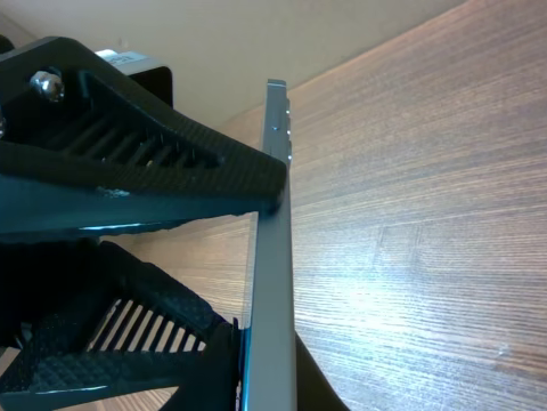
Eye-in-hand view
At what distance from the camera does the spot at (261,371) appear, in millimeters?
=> 60
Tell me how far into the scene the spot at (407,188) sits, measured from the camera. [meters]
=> 0.352
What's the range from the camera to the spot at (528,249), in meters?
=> 0.252
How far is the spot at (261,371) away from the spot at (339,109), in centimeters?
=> 48.3
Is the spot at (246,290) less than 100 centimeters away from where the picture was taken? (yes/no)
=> Yes
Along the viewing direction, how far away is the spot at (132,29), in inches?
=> 24.2
